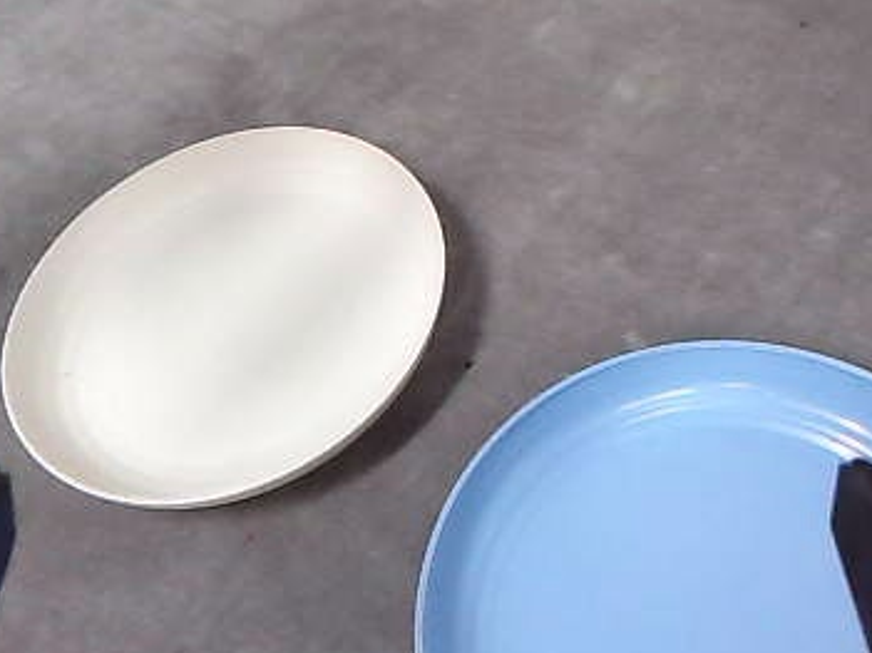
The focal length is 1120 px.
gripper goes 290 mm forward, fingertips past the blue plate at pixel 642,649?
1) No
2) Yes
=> 2
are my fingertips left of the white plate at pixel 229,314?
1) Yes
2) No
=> 2
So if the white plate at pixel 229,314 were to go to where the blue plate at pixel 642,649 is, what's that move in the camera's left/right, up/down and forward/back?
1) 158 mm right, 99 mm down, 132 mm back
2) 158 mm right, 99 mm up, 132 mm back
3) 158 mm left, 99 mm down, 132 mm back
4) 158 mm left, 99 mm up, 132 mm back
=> 1
